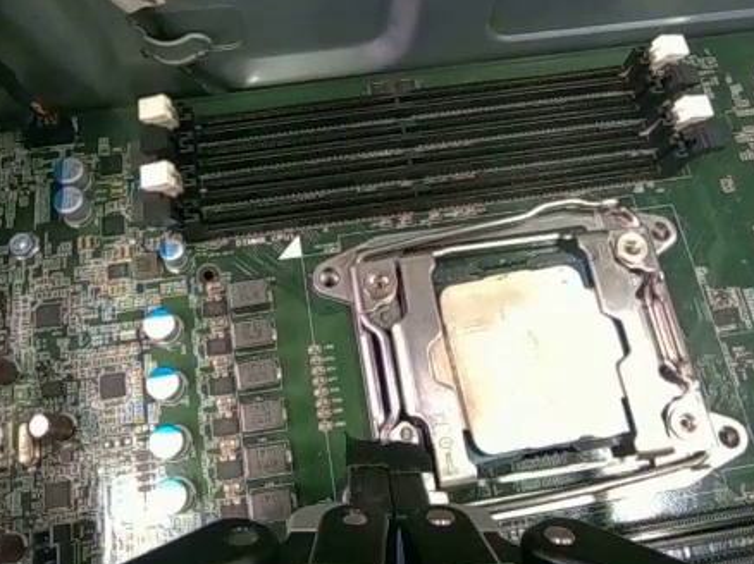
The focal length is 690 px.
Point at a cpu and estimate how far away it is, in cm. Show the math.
Location: (537, 349)
Endpoints: (519, 270), (552, 444)
Size in the image = sqrt((552 - 519)^2 + (444 - 270)^2) = 177 px
True size: about 4.4 cm
Depth = focal length * true size / size in the image = 690 * 4.4 / 177 = 17.2 cm
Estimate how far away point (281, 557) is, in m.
0.109
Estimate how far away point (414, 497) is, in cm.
13.1
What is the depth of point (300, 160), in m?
0.200
